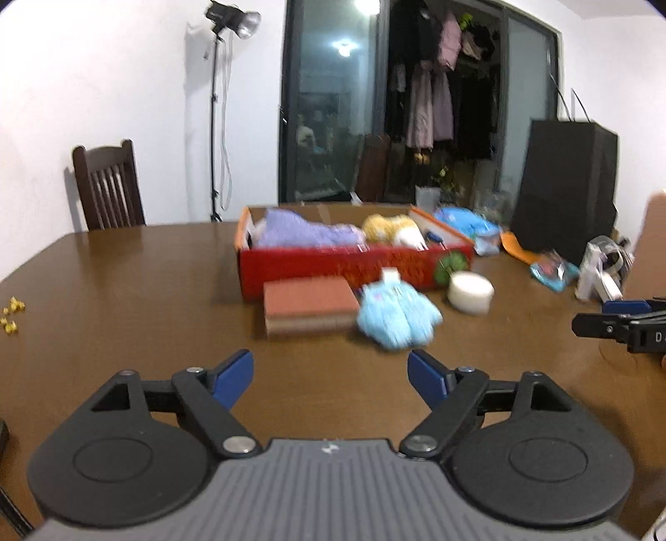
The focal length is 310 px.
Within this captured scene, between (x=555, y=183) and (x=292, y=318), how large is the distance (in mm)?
618

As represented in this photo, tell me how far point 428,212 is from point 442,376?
3.85m

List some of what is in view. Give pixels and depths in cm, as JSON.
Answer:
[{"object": "blue plush", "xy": [396, 316], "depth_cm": 31.1}, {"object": "counter", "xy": [124, 291], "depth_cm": 37.6}, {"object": "brown sponge", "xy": [308, 303], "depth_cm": 32.2}, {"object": "red box", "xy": [354, 266], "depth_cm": 37.9}, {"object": "yellow toy", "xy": [389, 229], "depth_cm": 53.4}]

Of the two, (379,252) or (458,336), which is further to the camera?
(379,252)

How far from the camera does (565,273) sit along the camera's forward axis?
459 millimetres

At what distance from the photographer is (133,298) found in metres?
0.36

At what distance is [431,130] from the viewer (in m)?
2.82

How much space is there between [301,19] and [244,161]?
1.03 m

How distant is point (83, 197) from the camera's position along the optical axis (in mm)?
623

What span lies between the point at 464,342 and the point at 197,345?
0.28 meters

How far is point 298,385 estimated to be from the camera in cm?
25.6

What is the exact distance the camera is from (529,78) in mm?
1775

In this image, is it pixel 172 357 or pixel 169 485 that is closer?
pixel 169 485

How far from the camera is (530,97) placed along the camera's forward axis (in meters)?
1.85

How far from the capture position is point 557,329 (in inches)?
13.33

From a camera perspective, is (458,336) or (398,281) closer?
(458,336)

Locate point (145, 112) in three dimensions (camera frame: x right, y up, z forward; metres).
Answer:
(-0.805, 0.718, 1.028)

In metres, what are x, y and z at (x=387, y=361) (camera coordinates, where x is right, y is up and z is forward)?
(0.054, -0.080, 0.289)
